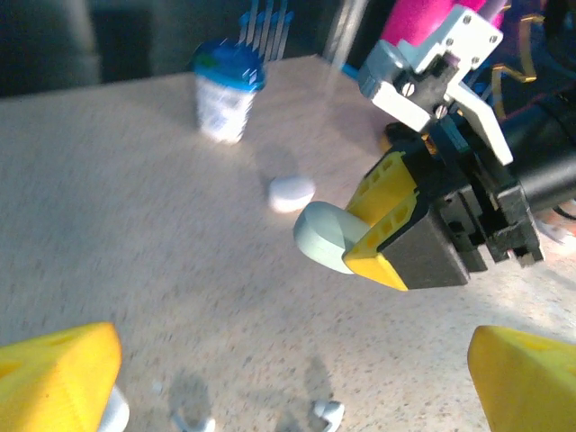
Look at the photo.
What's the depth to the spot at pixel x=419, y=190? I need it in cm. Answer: About 19 cm.
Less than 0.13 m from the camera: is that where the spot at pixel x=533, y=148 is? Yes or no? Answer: No.
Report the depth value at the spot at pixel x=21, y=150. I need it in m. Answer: About 0.39 m.
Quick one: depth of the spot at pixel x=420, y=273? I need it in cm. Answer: About 20 cm.
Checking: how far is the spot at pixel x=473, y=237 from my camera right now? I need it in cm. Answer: About 19 cm.
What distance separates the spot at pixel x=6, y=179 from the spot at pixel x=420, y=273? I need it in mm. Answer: About 403 mm.
